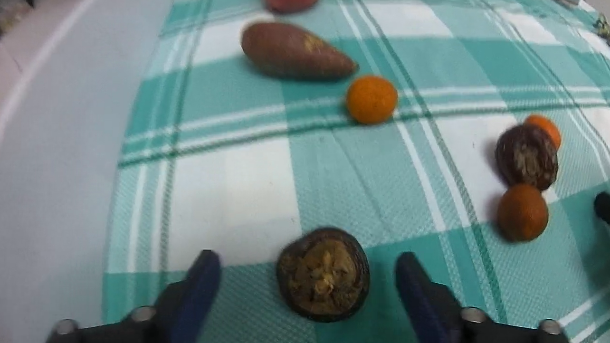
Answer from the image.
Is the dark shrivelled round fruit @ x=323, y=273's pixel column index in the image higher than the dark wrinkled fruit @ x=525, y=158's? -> no
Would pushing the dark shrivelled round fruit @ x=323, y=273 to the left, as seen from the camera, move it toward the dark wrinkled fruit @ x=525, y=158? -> no
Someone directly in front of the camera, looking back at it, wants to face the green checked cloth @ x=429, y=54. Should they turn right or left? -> left
